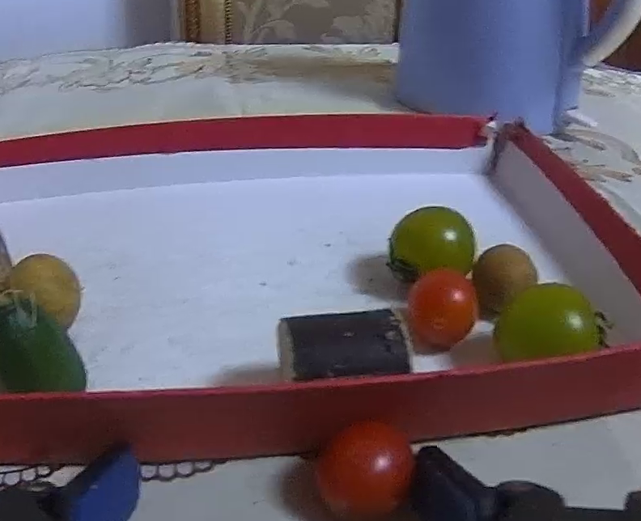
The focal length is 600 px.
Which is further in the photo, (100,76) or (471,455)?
(100,76)

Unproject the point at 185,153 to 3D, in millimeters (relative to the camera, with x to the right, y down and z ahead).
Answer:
(-68, -56, 301)

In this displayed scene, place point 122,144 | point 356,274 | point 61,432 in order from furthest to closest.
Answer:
1. point 122,144
2. point 356,274
3. point 61,432

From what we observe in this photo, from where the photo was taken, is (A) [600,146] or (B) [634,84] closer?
(A) [600,146]

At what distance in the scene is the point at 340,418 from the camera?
152 mm

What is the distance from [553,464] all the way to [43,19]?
938 mm

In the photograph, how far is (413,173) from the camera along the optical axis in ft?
1.069

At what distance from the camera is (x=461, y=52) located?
406mm

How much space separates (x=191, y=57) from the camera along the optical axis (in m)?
0.576

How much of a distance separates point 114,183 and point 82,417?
18.3 cm

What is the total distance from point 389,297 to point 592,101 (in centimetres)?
41.7

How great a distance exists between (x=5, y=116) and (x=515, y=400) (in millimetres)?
426

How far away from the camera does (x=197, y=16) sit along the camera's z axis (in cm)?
82.5

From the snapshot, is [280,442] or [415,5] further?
[415,5]

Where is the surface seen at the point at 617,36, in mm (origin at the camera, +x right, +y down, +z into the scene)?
(210, -160, 369)

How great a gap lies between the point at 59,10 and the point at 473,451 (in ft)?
3.015

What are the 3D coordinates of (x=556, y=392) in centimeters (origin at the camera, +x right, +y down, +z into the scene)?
(6.9, 3.7, 16.4)

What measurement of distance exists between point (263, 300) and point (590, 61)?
315 mm

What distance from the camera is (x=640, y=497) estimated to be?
87 millimetres

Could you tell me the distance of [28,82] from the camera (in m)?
0.501

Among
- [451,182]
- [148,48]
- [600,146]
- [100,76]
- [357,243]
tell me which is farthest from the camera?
[148,48]

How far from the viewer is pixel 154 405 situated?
0.141m

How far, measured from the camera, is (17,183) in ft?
0.947
